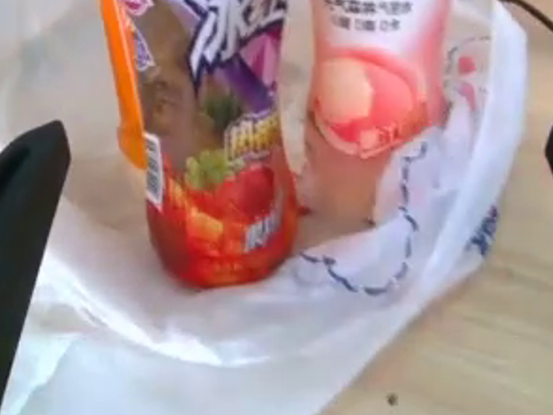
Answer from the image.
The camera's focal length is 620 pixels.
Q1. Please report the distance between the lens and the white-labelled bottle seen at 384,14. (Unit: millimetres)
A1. 233 millimetres.

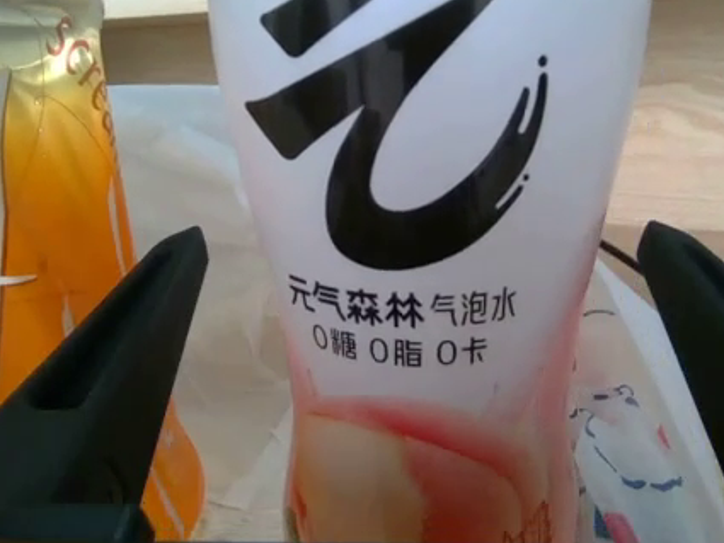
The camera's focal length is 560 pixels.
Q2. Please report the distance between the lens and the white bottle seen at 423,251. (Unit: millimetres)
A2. 72 millimetres.

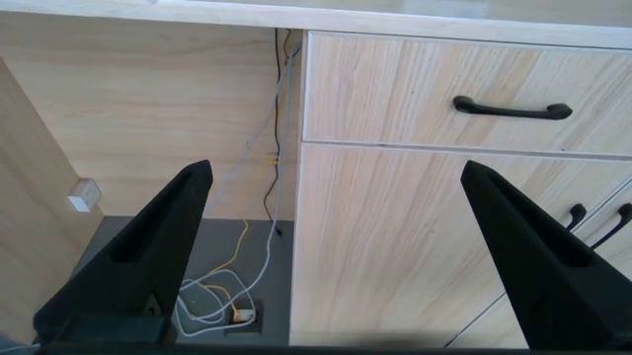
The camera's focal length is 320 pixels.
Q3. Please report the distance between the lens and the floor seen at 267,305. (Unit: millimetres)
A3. 1085 millimetres.

